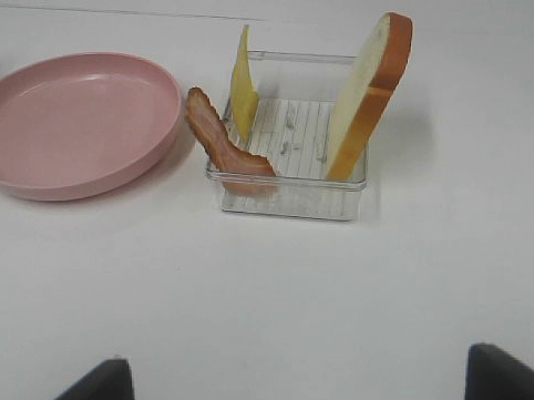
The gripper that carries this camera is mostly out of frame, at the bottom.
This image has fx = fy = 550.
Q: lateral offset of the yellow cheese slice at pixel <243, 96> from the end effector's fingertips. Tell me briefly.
From here, 0.037 metres left.
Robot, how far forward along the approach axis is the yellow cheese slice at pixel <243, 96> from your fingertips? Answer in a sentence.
That'd be 0.447 metres.
